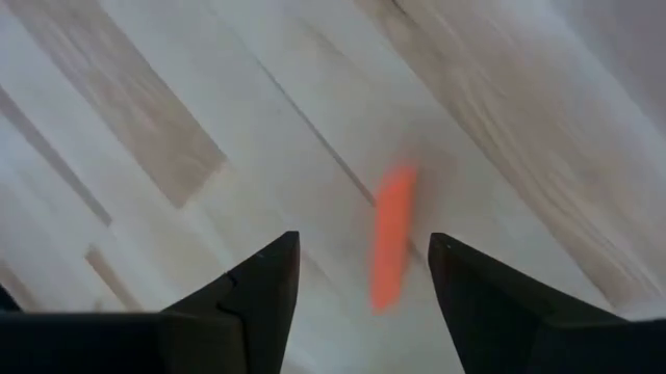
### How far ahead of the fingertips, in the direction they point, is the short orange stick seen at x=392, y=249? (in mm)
32

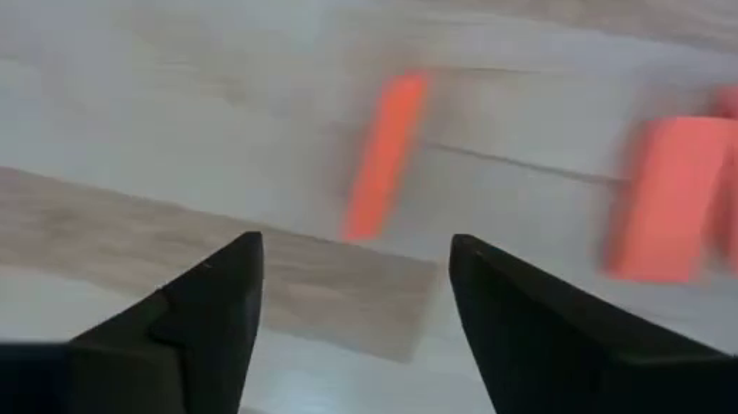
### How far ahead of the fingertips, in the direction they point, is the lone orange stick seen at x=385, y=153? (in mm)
54

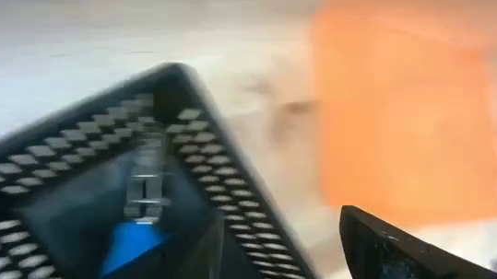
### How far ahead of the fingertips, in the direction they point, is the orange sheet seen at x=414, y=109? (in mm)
184

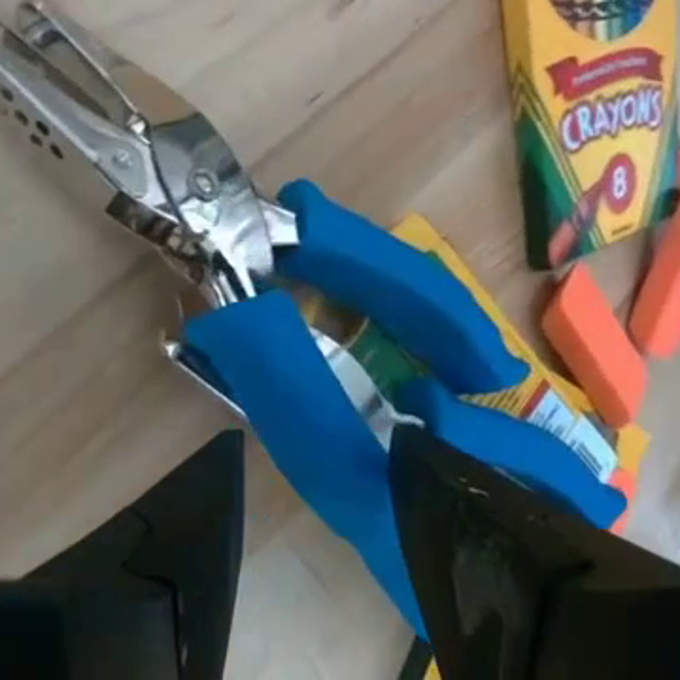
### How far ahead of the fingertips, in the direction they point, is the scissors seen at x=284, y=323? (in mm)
10

